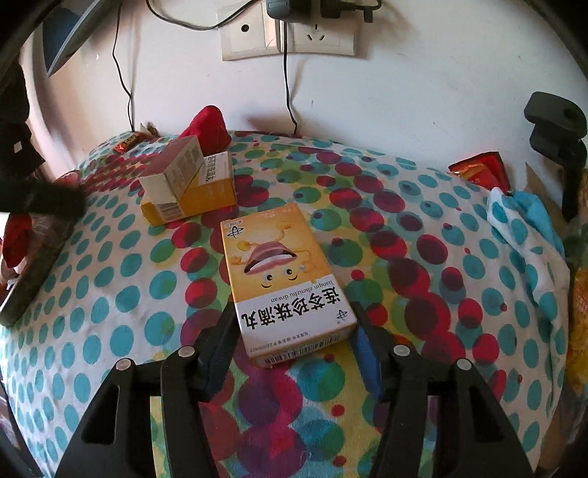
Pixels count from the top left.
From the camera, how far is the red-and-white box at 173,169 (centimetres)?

14.2

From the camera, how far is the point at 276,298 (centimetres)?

10.1

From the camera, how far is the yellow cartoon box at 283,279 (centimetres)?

10.7

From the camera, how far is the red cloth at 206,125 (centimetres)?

21.5

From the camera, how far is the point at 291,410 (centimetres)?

9.2

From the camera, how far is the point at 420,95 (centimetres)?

17.3

